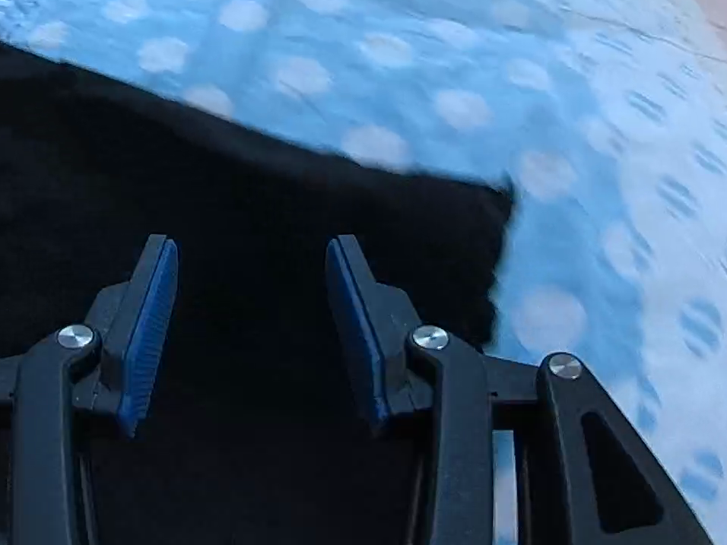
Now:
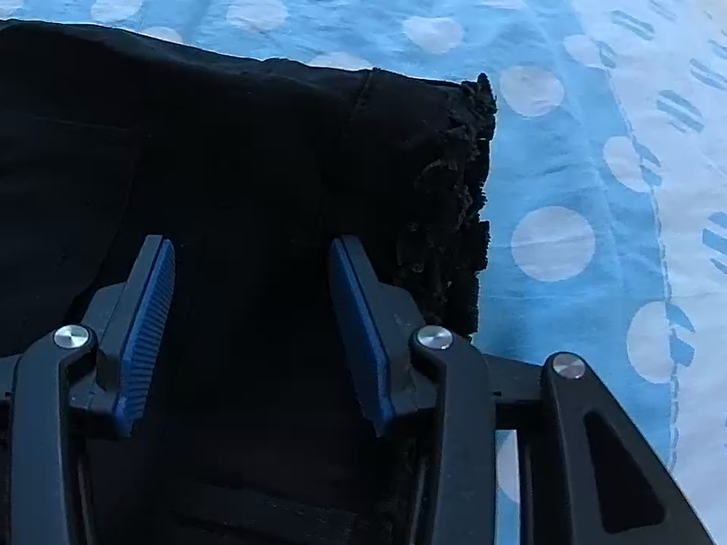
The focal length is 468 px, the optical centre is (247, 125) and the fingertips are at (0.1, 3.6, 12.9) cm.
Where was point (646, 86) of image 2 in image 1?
[650, 171]
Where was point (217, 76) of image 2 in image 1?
[279, 170]
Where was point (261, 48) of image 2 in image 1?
[302, 115]
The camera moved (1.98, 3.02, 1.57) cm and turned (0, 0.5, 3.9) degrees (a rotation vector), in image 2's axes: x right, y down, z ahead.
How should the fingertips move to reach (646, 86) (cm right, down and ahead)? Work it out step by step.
In image 1: (650, 171)
Lens distortion: too large to triangulate
Depth by eye ≈ 17.0 cm
Right of the camera ≈ 20.0 cm
Down from the camera ≈ -2.0 cm
Offset = (right, down, depth) - fingertips = (20.0, -2.0, 17.0) - (0.1, 3.6, 12.9) = (19.9, -5.6, 4.1) cm
Between the fingers? no
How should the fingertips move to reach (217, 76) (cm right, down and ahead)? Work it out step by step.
In image 1: (279, 170)
Lens distortion: small
With the camera's turn undone = (279, 170) rotated by (0, -0.5, -3.9) degrees = (278, 168)
Shift in y = 168 - 76 = 92 px
Pixels from centre = 168 - 125 = 43 px
Depth = (focal length × move down - pixels from centre × move ahead) / shift = (468 × 3.02 - 43 × 1.57) / 92 = (1413.36 - 67.51) / 92 = 1345.85 / 92 = 14.6 cm
Right of the camera = (x - centre x) × depth / focal length = (217 - 247) × 14.6 / 468 = -0.9 cm
Down from the camera = (y - centre y) × depth / focal length = (76 - 125) × 14.6 / 468 = -1.5 cm
Offset = (right, down, depth) - fingertips = (-0.9, -1.5, 14.6) - (0.1, 3.6, 12.9) = (-1.0, -5.1, 1.7) cm
Between the fingers? no
